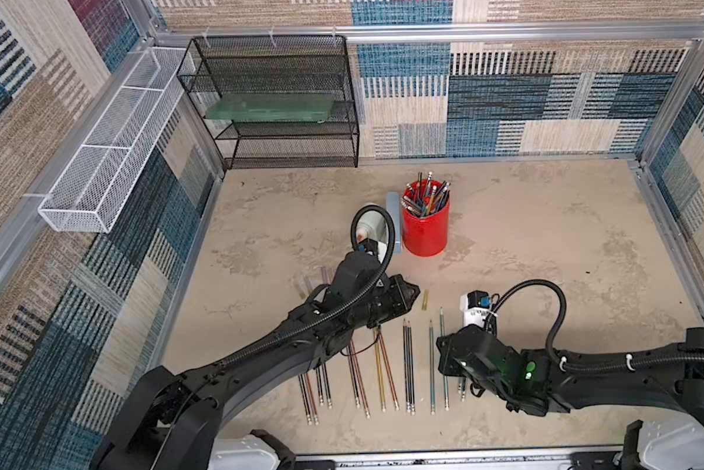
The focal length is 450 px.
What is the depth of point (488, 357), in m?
0.626
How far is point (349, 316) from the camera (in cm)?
66.0
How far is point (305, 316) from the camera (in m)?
0.630
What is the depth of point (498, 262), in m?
1.030
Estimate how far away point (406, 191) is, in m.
0.966
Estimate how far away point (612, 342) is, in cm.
90.9
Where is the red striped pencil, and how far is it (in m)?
(312, 406), 0.831 m
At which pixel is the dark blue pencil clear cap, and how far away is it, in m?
(403, 321), 0.942 m
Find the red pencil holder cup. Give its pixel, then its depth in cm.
(425, 202), 96.4 cm
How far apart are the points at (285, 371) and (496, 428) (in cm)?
44.9
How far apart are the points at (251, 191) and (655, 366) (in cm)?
100.3
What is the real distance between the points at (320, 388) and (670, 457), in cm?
58.3
